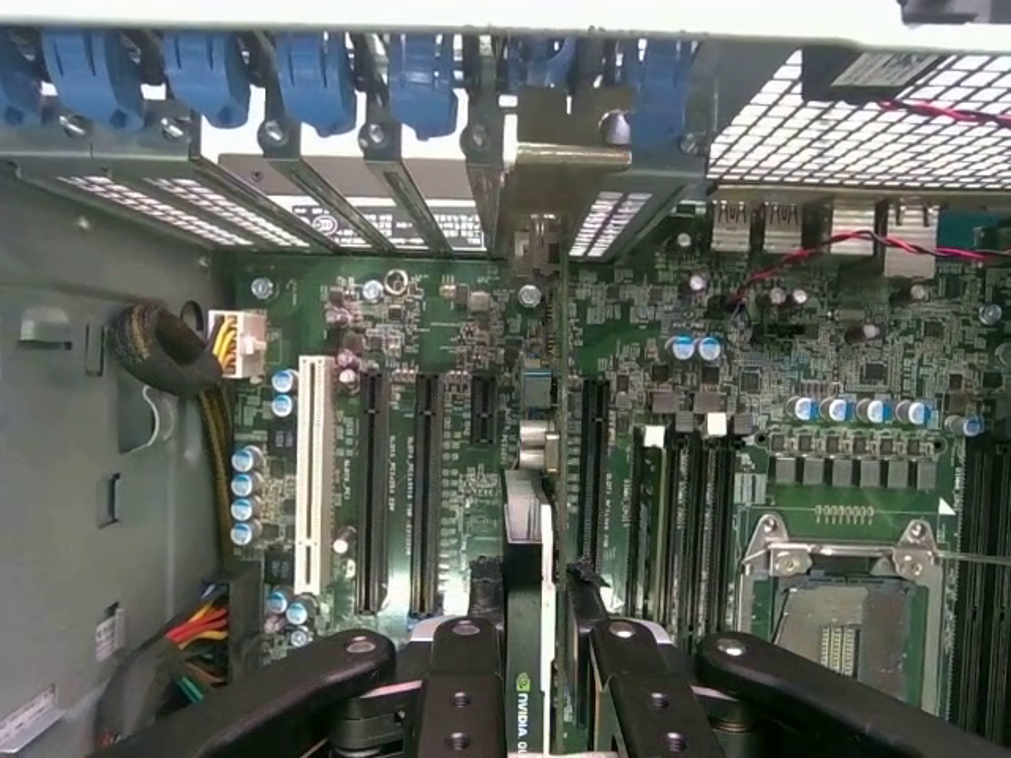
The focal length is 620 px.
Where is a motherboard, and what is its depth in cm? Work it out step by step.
Location: (746, 442)
Edge pixels: (236, 412), (990, 473)
Apparent size = sqrt((990 - 236)^2 + (473 - 412)^2) = 756 px
True size ≈ 28.1 cm
Depth = focal length * true size / apparent size = 620 * 28.1 / 756 = 23.0 cm
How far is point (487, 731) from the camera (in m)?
0.07
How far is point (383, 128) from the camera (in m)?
0.12
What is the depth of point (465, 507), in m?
0.23
